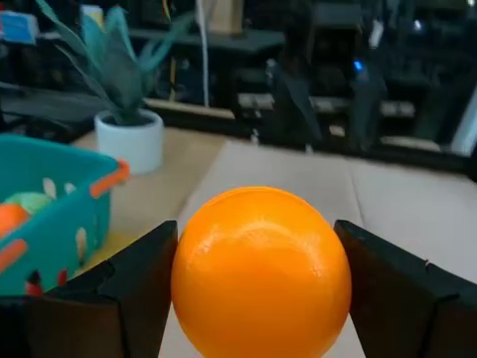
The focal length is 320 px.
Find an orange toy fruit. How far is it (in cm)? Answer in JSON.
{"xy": [261, 277], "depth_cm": 7.7}
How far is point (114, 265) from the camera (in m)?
0.072
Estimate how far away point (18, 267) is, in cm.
20.7
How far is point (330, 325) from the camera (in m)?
0.079
